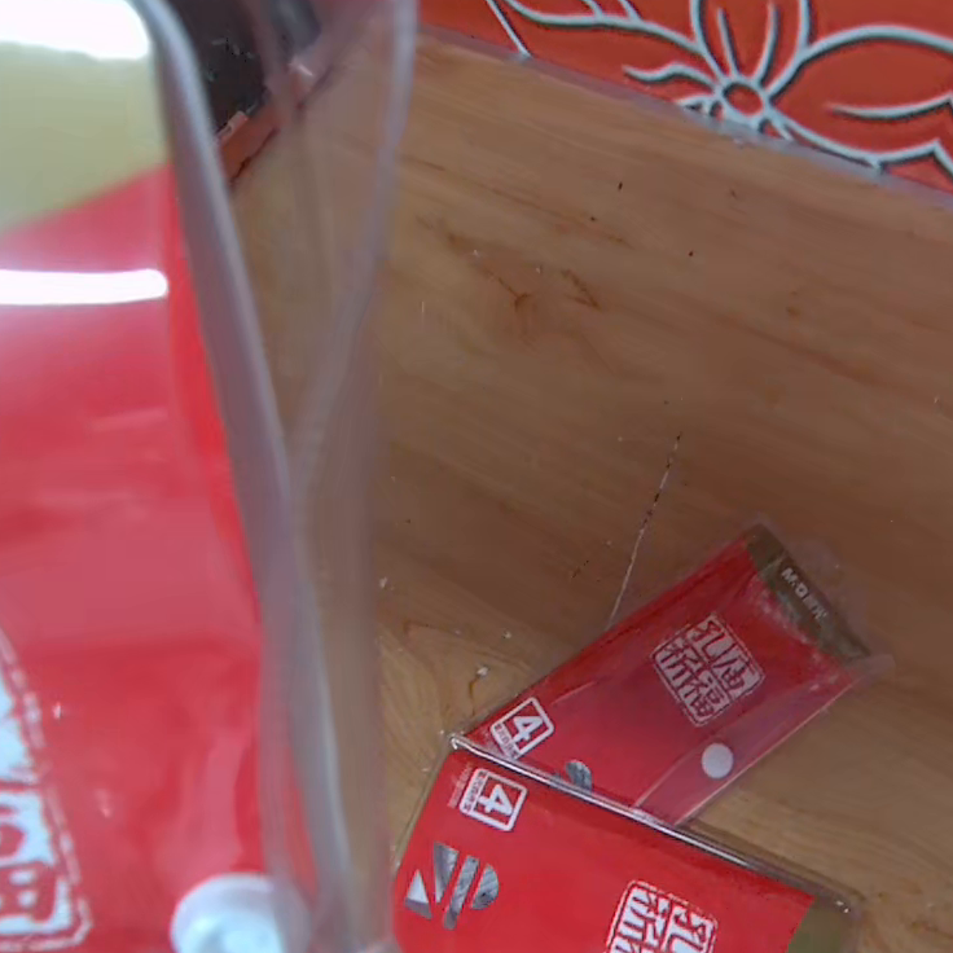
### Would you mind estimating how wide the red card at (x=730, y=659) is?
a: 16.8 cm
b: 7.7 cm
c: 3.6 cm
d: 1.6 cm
b

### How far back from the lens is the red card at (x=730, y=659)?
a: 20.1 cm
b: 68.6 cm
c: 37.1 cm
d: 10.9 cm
c

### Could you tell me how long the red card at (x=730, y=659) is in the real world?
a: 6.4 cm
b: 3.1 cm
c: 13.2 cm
c

